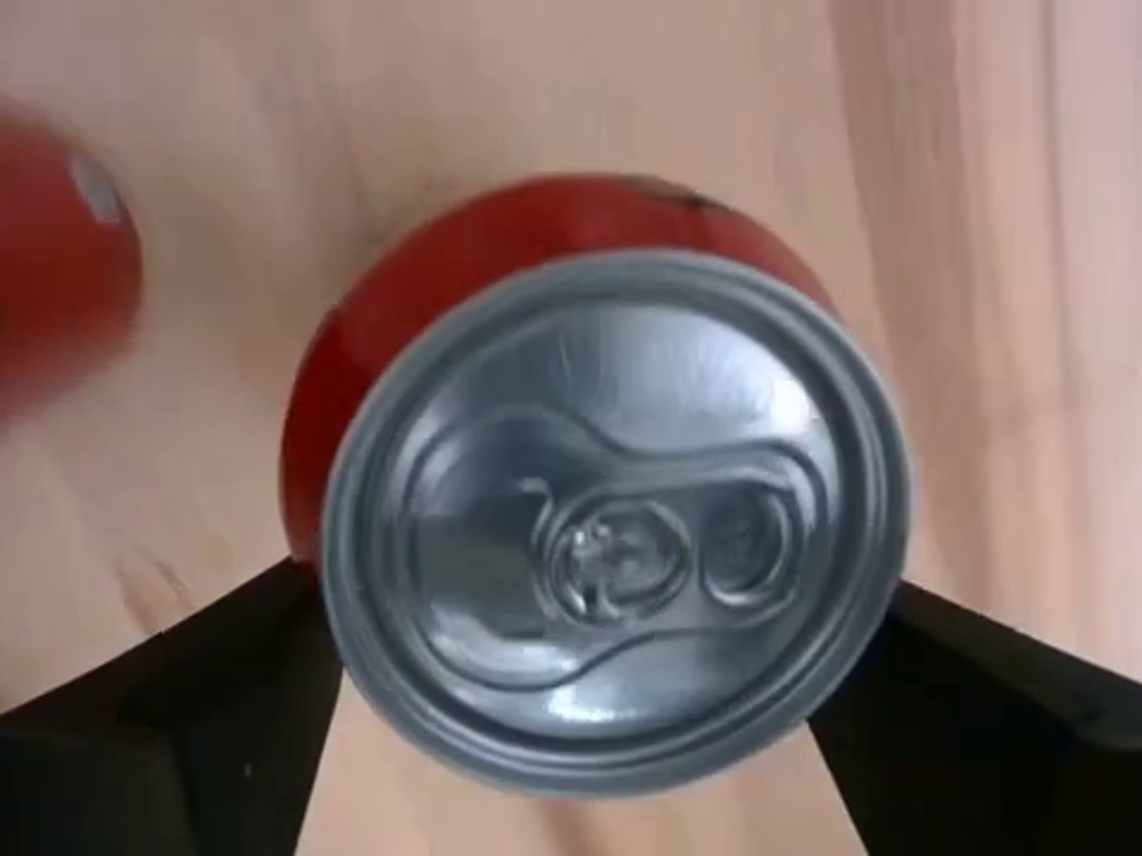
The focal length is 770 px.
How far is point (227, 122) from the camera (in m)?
0.17
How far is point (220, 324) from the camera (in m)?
0.18
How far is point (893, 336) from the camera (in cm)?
20.0
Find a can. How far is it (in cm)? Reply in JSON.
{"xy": [595, 495], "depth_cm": 7.6}
